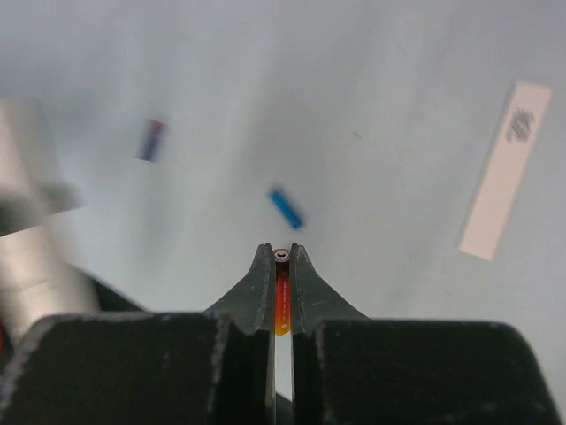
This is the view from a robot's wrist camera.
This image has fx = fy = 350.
Q: The white strip seen at (x=531, y=97) — depth?
Options: 0.498 m | 0.286 m
A: 0.286 m
Q: The blue battery seen at (x=281, y=203) — depth?
Options: 0.325 m | 0.677 m | 1.411 m
A: 0.325 m
Q: Please, the length of the white strip seen at (x=531, y=97)?
Options: 0.069 m | 0.151 m
A: 0.151 m
Q: How far is the white strip seen at (x=531, y=97) to the blue battery seen at (x=281, y=203)?
Options: 0.230 m | 0.500 m | 1.084 m
A: 0.230 m
